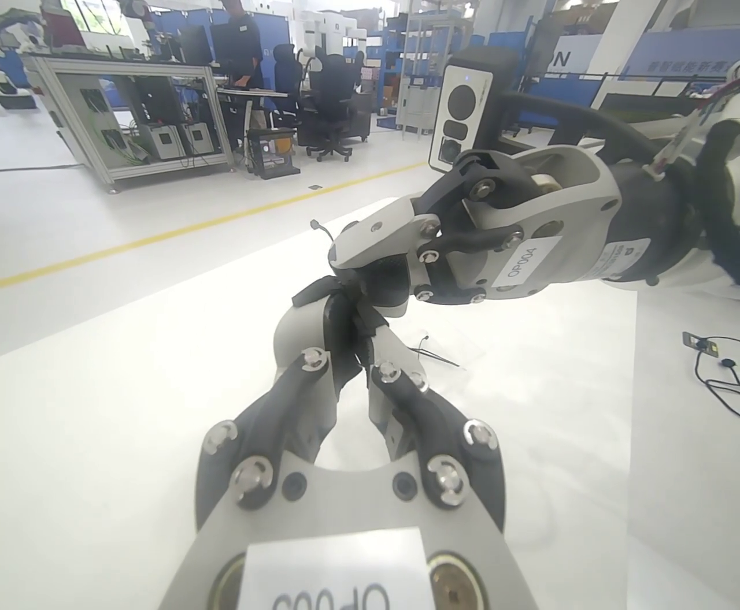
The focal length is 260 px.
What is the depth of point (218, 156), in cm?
279.5
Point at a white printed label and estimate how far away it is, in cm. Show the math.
Position in the image: (334, 569)
Endpoints: (243, 568), (427, 568)
Span in pixels = 427 - 243 = 184 px
True span: about 3.4 cm
Distance = focal length * true span / span in pixels = 260 * 3.4 / 184 = 4.8 cm
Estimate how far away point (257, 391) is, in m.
0.295
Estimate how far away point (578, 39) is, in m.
4.108
